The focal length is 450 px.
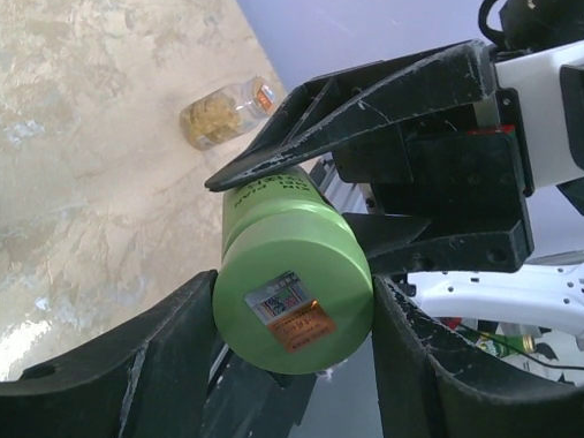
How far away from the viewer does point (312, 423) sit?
20.26 inches

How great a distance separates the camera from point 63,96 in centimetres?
37.0

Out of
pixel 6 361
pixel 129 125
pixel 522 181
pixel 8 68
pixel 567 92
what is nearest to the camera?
pixel 567 92

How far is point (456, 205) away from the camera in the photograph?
20.8 centimetres

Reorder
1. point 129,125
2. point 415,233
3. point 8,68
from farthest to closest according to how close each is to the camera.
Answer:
point 129,125
point 8,68
point 415,233

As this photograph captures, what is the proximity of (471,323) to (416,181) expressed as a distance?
26.09 inches

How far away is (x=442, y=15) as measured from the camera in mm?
572

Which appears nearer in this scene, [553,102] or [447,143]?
[553,102]

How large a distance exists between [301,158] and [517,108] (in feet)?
0.30

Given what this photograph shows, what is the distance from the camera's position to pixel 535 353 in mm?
700

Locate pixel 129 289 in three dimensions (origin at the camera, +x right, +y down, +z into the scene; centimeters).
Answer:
(-13.4, 5.8, 37.9)

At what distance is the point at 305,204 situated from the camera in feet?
0.48

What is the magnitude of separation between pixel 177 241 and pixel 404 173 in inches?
10.70

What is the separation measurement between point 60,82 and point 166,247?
0.16m

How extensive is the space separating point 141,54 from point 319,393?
0.42 metres

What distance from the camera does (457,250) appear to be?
0.647 feet

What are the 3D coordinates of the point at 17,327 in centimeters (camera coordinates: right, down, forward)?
(-18.1, 7.2, 30.7)

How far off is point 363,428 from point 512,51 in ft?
1.70

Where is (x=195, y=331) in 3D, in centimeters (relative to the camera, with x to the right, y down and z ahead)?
(-2.5, 2.9, 11.9)

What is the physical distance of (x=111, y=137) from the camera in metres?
0.40

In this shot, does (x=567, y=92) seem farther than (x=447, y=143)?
No

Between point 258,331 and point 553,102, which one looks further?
point 553,102

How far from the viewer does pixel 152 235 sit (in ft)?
1.34
